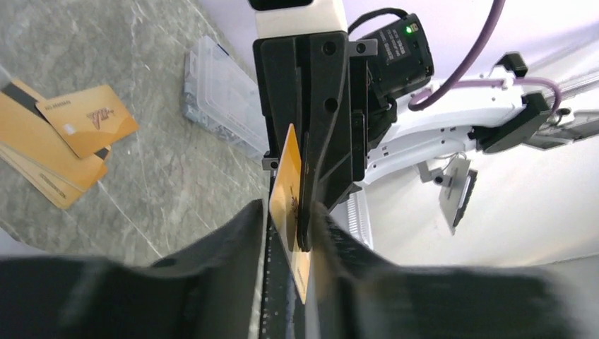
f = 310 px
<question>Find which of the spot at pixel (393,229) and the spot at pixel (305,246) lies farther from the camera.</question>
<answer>spot at pixel (393,229)</answer>
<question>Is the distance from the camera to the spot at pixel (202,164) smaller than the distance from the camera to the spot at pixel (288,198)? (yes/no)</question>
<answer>no</answer>
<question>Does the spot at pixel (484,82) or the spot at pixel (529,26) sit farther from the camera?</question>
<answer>spot at pixel (529,26)</answer>
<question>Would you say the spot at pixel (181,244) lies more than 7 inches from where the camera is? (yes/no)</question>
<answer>yes</answer>
